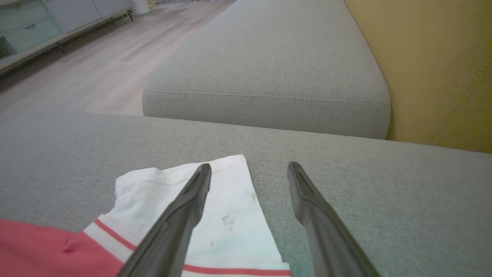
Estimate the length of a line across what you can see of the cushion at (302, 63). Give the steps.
Actual size ≈ 48.9 cm
Edges: (176, 51), (380, 71)
Size in pixels = √((380 − 176)² + (71 − 51)²) = 205 px
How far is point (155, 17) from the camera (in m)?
2.434
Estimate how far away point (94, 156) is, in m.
0.228
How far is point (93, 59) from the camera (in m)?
1.580
